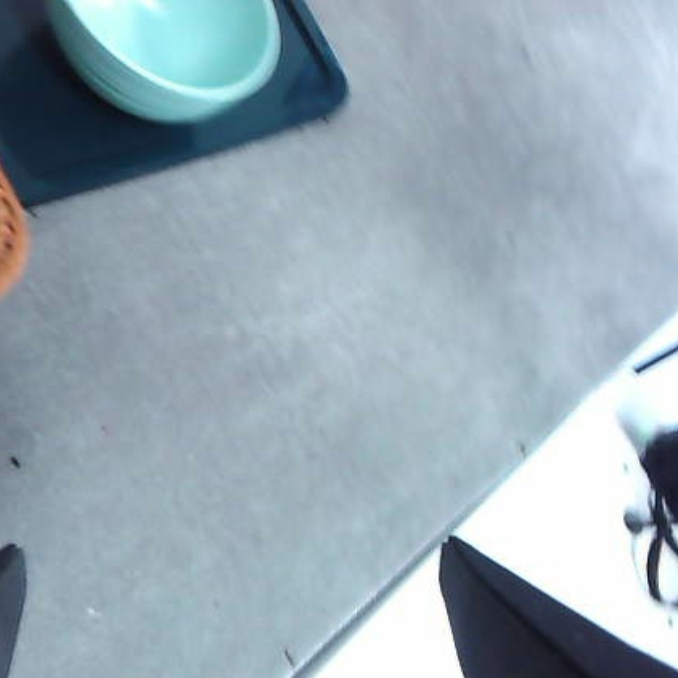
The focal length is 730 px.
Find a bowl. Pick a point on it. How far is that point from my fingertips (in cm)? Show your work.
Where the fingertips would meet: pixel (241, 561), depth: about 12.3 cm
Bowl: pixel (171, 60), depth: about 41.4 cm
Forward = object depth - fingertip depth = 41.4 - 12.3 = 29.1 cm
Right of the fingertips: about -3.7 cm
Down from the fingertips: about -21.4 cm
Straight-line distance = sqrt(forward^2 + right^2 + down^2) = sqrt(29.1^2 + (-3.7)^2 + (-21.4)^2) = 36.3 cm
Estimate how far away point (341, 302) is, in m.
0.433
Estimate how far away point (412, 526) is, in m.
0.409
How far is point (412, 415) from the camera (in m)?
0.434
